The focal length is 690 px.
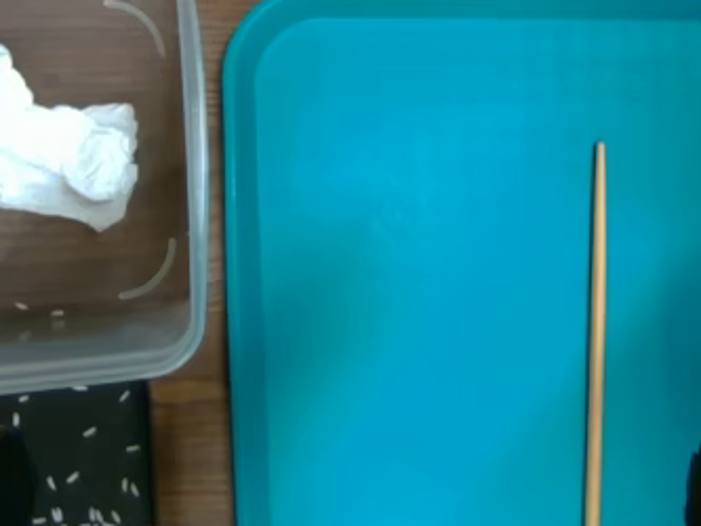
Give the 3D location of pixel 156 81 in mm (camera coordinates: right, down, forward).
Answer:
(-95, -90, 333)

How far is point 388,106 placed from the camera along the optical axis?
34.7 centimetres

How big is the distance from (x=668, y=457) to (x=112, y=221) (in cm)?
31.6

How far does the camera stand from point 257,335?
34.3 cm

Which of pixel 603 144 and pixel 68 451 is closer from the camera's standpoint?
pixel 68 451

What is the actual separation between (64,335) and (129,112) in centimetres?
10.6

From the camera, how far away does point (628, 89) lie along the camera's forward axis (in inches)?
14.22

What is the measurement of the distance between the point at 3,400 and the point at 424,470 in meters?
0.21

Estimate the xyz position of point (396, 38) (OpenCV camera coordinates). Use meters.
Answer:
(0.024, -0.115, 0.345)

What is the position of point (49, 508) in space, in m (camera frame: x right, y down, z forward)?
(-0.144, 0.117, 0.335)

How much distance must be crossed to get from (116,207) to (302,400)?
0.428 ft

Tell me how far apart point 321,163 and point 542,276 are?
0.429 feet

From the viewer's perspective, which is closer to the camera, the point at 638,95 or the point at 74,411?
the point at 74,411

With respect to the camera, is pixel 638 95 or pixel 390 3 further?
pixel 638 95

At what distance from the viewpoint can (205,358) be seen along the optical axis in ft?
1.13

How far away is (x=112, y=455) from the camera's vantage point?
1.105 ft

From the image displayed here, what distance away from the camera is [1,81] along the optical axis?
1.003 ft

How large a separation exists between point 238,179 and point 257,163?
0.01m

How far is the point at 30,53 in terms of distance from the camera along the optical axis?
324 mm

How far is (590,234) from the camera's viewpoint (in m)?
0.36

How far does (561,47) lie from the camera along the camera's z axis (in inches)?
13.99
